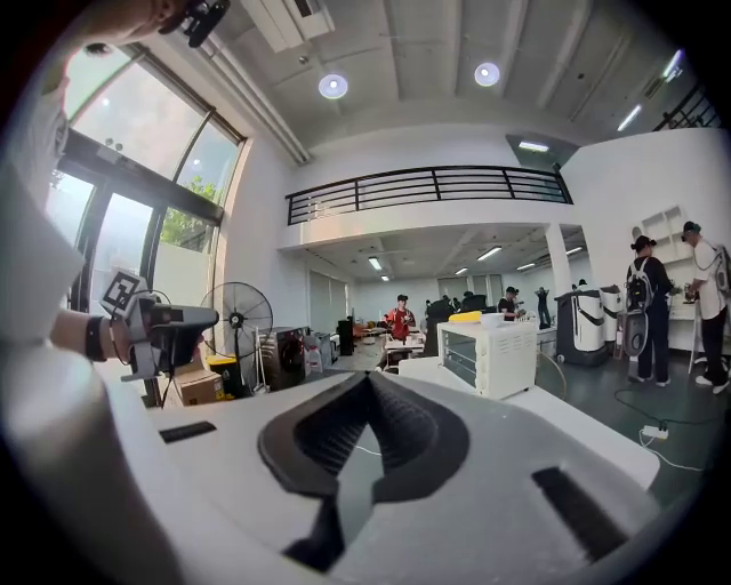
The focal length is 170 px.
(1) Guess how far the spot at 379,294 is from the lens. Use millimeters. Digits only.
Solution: 6042
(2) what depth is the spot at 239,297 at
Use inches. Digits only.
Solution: 64.3
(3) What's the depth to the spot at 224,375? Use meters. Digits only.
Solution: 1.468
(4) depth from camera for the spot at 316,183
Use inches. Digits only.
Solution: 132.8
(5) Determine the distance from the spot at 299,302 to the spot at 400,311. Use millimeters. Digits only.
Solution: 2219
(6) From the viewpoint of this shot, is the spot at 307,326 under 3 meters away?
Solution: No.
